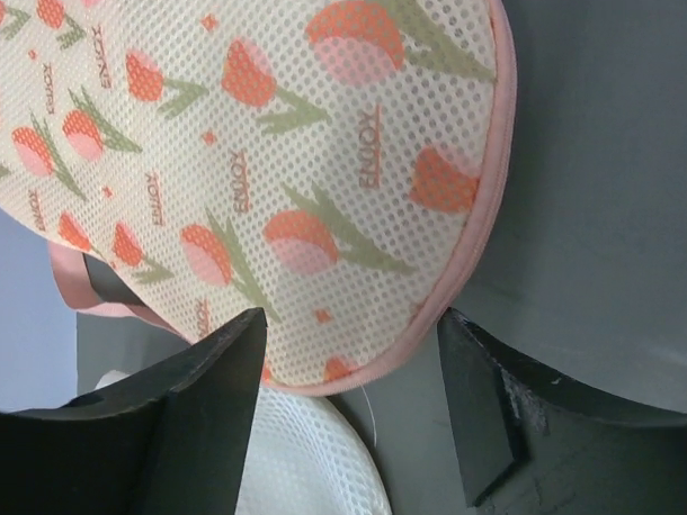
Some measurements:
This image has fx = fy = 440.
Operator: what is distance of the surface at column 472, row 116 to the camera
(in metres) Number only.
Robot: 0.117
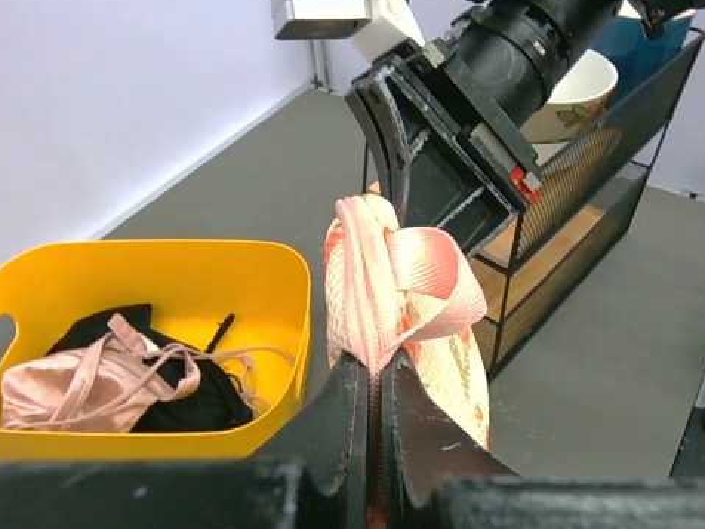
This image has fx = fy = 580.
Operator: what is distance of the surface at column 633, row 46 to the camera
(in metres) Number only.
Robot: 0.525
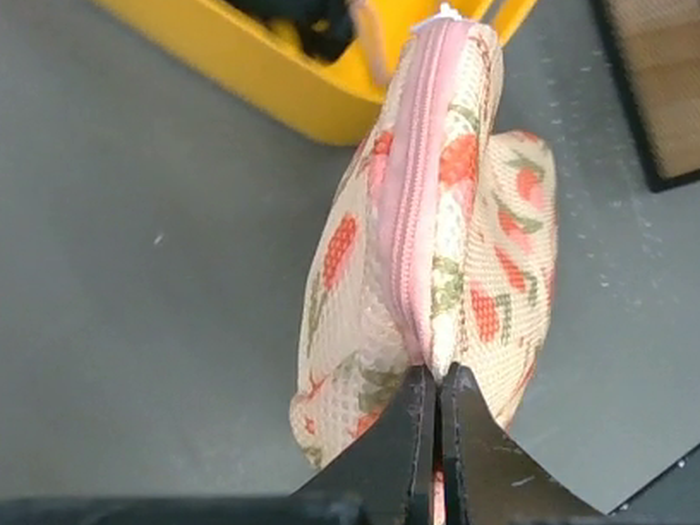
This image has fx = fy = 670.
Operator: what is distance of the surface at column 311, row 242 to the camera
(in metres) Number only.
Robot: 0.397
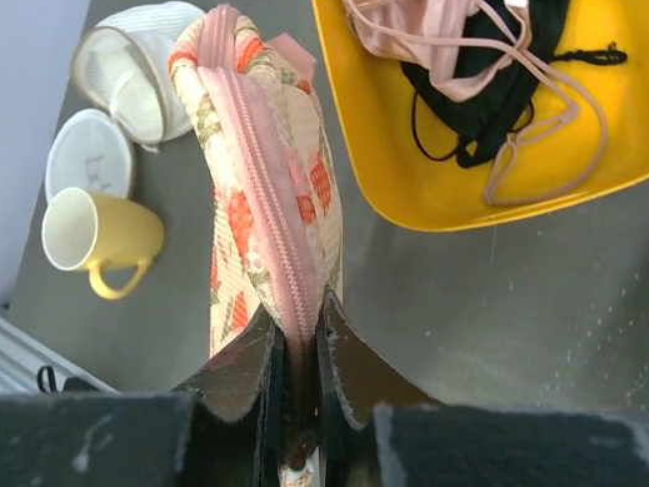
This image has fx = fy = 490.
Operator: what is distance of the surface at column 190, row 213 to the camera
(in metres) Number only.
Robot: 0.537
